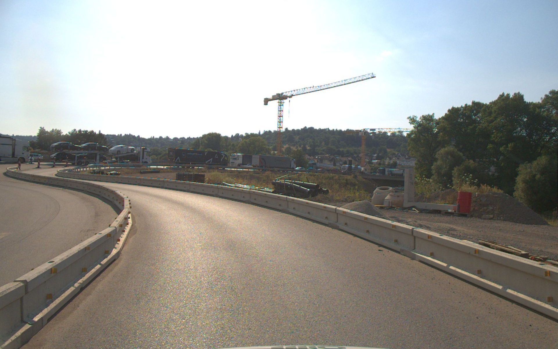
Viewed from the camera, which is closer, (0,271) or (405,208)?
(0,271)

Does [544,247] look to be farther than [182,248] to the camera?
Yes

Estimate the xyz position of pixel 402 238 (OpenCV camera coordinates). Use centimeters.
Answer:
(223, 120, 883)

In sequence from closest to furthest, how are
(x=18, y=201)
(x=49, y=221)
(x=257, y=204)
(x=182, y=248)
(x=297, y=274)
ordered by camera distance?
(x=297, y=274), (x=182, y=248), (x=49, y=221), (x=257, y=204), (x=18, y=201)

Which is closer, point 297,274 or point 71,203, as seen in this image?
point 297,274

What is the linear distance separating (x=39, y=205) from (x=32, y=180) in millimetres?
19266

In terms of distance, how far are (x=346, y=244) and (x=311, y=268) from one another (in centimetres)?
243

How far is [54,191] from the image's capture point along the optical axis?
27.2 metres

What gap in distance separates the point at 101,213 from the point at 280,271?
1067cm

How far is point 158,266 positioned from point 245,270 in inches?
58.0

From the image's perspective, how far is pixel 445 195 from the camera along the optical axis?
23.6 m

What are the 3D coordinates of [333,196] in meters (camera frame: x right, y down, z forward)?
(3.37, 1.61, 31.88)

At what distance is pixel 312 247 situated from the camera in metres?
9.26

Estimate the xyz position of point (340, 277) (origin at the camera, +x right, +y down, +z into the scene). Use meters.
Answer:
(0.83, 1.47, 6.85)

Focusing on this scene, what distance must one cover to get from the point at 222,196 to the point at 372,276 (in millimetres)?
16437

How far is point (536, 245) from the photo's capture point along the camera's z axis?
10891 millimetres

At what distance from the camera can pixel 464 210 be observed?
20.2 meters

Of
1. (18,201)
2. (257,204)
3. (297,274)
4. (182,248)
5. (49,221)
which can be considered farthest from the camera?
(18,201)

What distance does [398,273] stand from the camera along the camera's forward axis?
277 inches

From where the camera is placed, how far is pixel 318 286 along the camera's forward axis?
6317 mm

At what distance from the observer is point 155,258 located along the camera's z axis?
8.31 m

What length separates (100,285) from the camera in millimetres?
6353

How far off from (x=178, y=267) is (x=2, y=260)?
3133 millimetres
